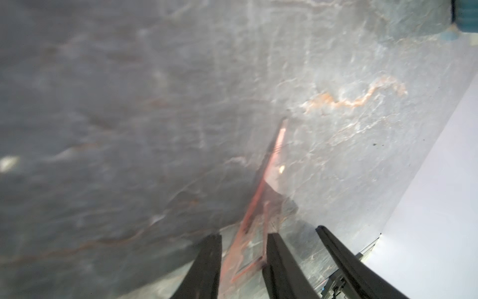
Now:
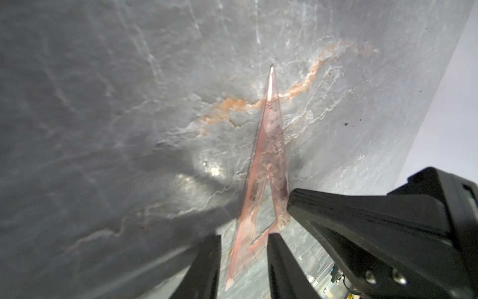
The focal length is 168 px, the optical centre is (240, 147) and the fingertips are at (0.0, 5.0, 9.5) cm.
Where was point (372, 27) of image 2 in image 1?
[408, 73]
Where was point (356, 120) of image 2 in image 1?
[380, 144]
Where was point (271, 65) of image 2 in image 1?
[352, 79]
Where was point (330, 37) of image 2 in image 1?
[385, 72]
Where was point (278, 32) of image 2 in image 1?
[362, 59]
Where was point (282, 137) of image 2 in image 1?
[339, 136]
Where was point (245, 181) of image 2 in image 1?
[311, 161]
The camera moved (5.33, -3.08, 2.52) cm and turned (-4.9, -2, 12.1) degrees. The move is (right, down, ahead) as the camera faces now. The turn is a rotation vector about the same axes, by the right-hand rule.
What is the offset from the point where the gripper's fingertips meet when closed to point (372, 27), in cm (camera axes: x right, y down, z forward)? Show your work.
Match in image 1: (408, 73)
Lens distortion: small
Without the rotation = (408, 73) rotated by (4.9, 2, -12.1) degrees = (407, 14)
Disparity in x = 407 - 372 = 35 px
Pixels from centre = 407 - 240 = 167 px
Depth = (focal length * move right - pixels from centre * move ahead) / disparity = (168 * 5.33 - 167 * 2.52) / 35 = (895.44 - 420.84) / 35 = 474.6 / 35 = 13.6 cm
Right of the camera: about 10.7 cm
Down from the camera: about -9.2 cm
Offset = (right, down, depth) - fingertips = (10.7, -9.2, 13.6) - (0.0, 5.0, 9.5) = (10.7, -14.2, 4.1) cm
If I closed now, would that point be between the fingertips? no
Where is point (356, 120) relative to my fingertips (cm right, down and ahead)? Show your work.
Match in image 1: (380, 144)
Lens distortion: small
Without the rotation = (380, 144) rotated by (4.9, 2, -12.1) degrees = (387, 98)
Disparity in x = 387 - 356 = 31 px
Pixels from centre = 387 - 240 = 147 px
Depth = (focal length * move right - pixels from centre * move ahead) / disparity = (168 * 5.33 - 147 * 2.52) / 31 = (895.44 - 370.44) / 31 = 525 / 31 = 16.9 cm
Right of the camera: about 11.7 cm
Down from the camera: about -2.5 cm
Offset = (right, down, depth) - fingertips = (11.7, -2.5, 16.9) - (0.0, 5.0, 9.5) = (11.7, -7.5, 7.4) cm
If I closed now, would that point be between the fingertips? no
